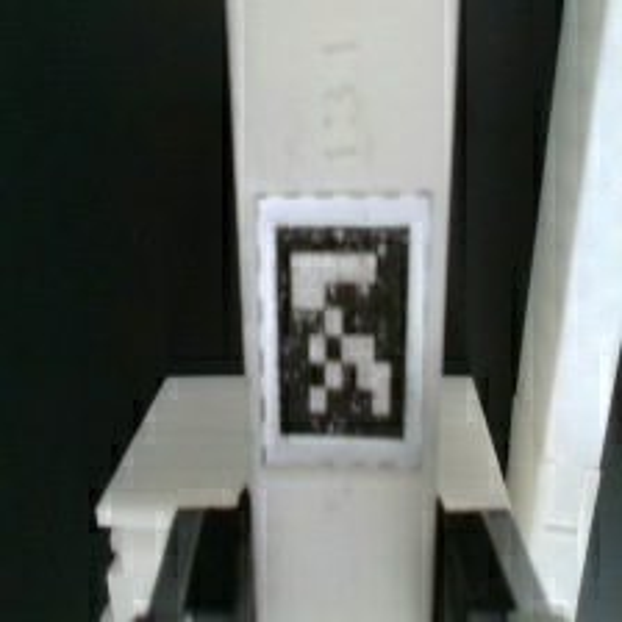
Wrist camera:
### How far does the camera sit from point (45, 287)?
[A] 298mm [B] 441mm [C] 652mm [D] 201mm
[D] 201mm

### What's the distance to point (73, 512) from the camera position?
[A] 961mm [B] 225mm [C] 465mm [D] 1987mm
[B] 225mm

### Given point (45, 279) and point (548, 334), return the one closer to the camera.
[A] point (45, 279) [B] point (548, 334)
[B] point (548, 334)

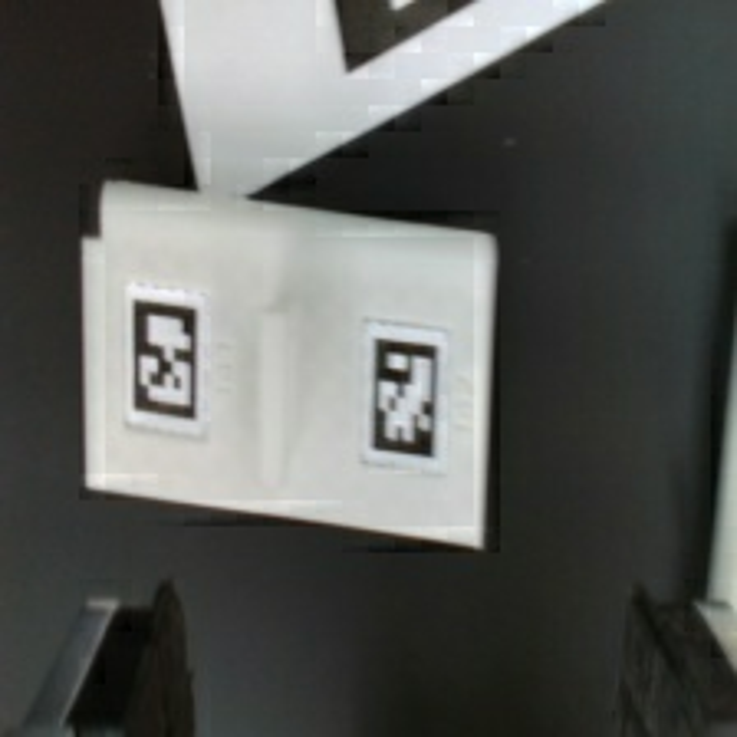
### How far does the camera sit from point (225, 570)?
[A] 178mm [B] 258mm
[A] 178mm

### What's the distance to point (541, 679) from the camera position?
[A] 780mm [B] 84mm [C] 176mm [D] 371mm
[C] 176mm

